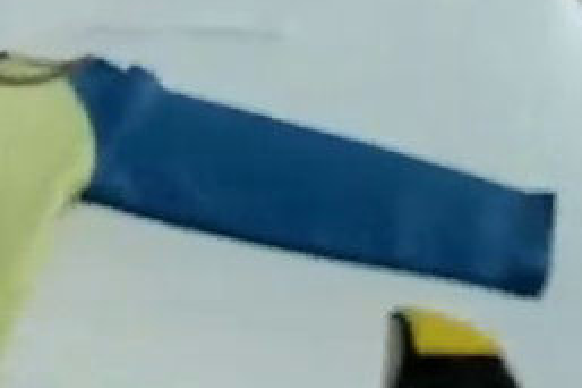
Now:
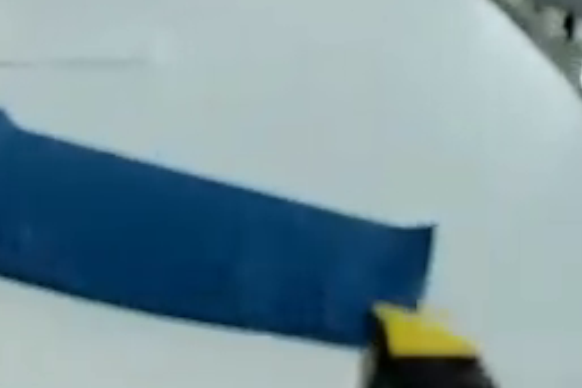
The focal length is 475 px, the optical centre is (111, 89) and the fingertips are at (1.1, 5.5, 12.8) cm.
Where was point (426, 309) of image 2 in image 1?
[550, 269]
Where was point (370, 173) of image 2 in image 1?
[495, 145]
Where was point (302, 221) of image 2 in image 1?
[447, 181]
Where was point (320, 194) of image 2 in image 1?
[456, 159]
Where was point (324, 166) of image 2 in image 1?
[456, 136]
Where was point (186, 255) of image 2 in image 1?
[348, 206]
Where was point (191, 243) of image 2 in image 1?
[351, 196]
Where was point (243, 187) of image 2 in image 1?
[390, 149]
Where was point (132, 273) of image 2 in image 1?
[301, 221]
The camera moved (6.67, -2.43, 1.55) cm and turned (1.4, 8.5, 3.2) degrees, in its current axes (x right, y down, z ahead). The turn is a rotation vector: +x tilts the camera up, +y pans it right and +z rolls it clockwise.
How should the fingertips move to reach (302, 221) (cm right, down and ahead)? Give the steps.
Same point in image 1: (447, 181)
Lens distortion: too large to triangulate
Estimated depth ~ 26.6 cm
Right of the camera ~ 11.6 cm
Down from the camera ~ 8.0 cm
Offset = (right, down, depth) - fingertips = (11.6, 8.0, 26.6) - (1.1, 5.5, 12.8) = (10.5, 2.5, 13.8) cm
Is that point where the fingertips would close? no
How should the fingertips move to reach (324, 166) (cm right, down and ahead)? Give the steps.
Same point in image 1: (456, 136)
Lens distortion: large, but it has little effect on this depth
Without the rotation = (456, 136) rotated by (-1.4, -8.5, -3.2) degrees = (361, 127)
Shift in y = 127 - 166 = -39 px
Pixels from centre = 127 - 89 = 38 px
Depth = (focal length * move down - pixels from centre * move ahead) / shift = (475 * (-2.43) - 38 * 1.55) / (-39) = (-1154.25 - 58.9) / (-39) = -1213.15 / (-39) = 31.1 cm
Right of the camera ~ 15.1 cm
Down from the camera ~ 5.5 cm
Offset = (right, down, depth) - fingertips = (15.1, 5.5, 31.1) - (1.1, 5.5, 12.8) = (14.0, 0.0, 18.3) cm
Is that point where the fingertips would close? no
